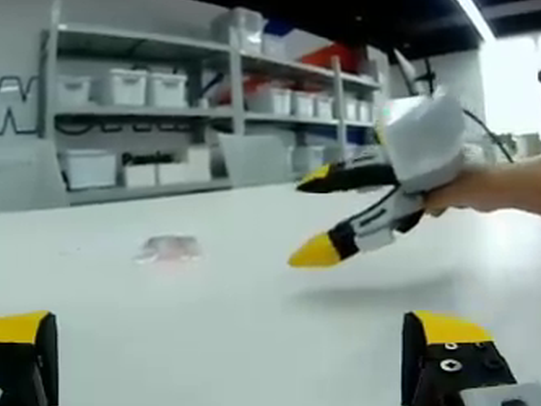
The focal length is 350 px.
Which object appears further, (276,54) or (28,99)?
(276,54)

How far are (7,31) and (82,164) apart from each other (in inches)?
51.37

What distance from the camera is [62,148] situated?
234.1 centimetres

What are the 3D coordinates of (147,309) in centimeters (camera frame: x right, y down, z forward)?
(-11.2, 10.2, 29.8)

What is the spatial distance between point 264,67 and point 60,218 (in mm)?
2953

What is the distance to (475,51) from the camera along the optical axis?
4557mm

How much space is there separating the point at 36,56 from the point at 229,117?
5.712 feet

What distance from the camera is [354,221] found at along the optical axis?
304 mm

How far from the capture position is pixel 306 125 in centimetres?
382.7

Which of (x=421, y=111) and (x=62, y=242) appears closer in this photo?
(x=421, y=111)

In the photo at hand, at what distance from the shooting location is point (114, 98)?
2.07 metres

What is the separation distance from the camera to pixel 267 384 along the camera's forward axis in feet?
0.63

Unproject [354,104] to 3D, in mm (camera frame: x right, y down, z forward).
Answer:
(1074, -1200, 4103)

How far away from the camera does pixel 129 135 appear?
2768mm

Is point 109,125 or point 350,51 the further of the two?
point 350,51

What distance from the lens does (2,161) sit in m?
1.04

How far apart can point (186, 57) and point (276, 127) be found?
4.289ft
